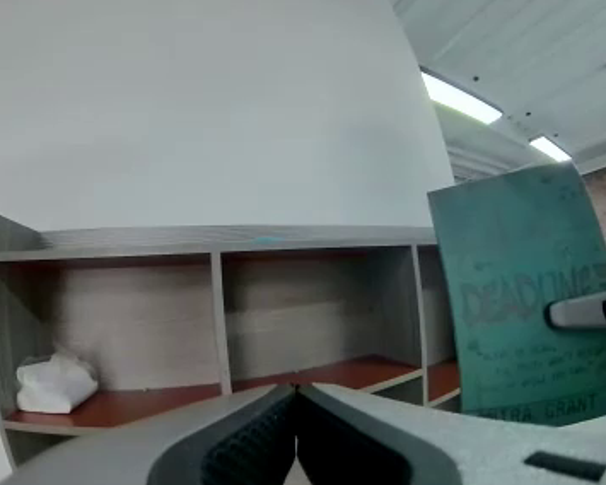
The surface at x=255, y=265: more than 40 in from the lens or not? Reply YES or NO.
NO.
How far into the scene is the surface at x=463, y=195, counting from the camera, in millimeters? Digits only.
245
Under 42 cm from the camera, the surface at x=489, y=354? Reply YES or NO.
YES.
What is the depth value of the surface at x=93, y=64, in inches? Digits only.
15.4
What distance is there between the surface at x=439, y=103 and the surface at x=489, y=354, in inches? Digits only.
83.2
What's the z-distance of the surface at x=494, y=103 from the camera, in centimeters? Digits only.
227.2
